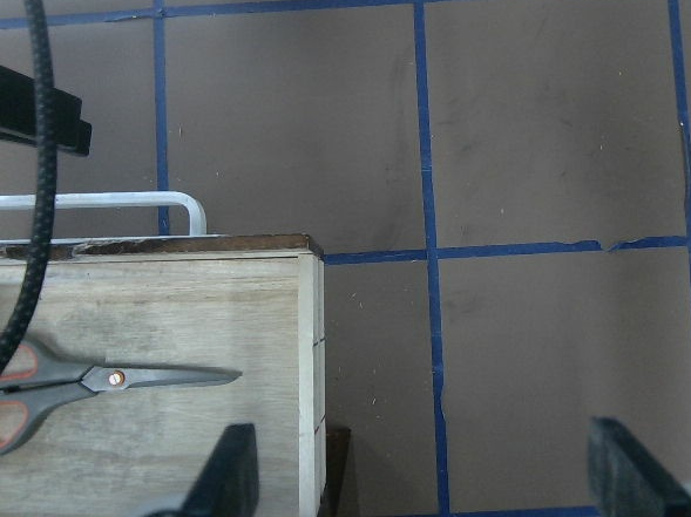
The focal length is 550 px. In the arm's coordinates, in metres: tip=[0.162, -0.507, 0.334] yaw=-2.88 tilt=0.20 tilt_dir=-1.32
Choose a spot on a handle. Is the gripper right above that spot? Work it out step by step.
Handle: pixel (149, 197)
Where the gripper would land: (395, 338)
Error right in the picture ~ -0.161 m
Error up in the picture ~ 0.107 m
Picture right, in the arm's axes = (cos(yaw), sin(yaw)) = (cos(-2.88), sin(-2.88)) = (-0.966, -0.259)
Picture up, in the arm's axes = (-sin(yaw), cos(yaw)) = (0.259, -0.966)
Move = error right * picture right + error up * picture up = -0.161 * (-0.966, -0.259) + 0.107 * (0.259, -0.966) = (0.183, -0.062) m
Goal = tip + move = (0.162, -0.507) + (0.183, -0.062) = (0.345, -0.569) m
Distance to move = sqrt(0.183**2 + (-0.062)**2) = 0.193 m
Lined up (within 0.02 m)? 0.193 >= 0.02, so no
